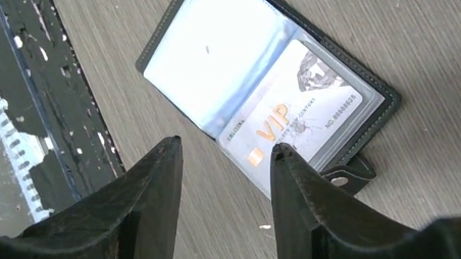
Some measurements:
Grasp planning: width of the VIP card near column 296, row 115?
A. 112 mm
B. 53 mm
B. 53 mm
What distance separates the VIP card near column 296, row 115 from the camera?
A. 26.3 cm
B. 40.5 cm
A. 26.3 cm
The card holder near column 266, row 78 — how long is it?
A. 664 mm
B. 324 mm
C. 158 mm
C. 158 mm
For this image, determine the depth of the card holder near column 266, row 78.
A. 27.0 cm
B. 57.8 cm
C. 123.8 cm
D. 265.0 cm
A. 27.0 cm
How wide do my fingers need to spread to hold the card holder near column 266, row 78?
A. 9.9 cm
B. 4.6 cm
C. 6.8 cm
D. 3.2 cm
A. 9.9 cm
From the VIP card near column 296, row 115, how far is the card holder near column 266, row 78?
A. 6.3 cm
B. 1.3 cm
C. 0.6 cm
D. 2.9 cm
D. 2.9 cm
